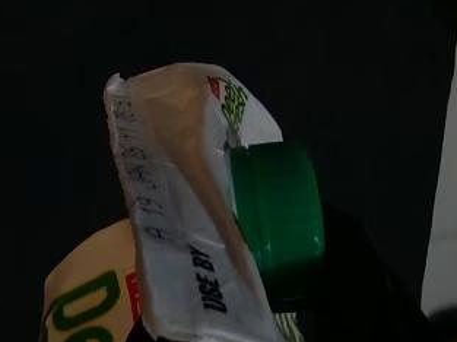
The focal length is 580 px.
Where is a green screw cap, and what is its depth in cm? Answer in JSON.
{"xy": [270, 208], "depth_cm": 8.4}
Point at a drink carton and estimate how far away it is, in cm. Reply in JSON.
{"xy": [177, 224], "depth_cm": 7.4}
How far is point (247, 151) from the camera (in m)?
0.095
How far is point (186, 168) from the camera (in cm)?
8.8
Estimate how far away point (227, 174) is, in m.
0.089
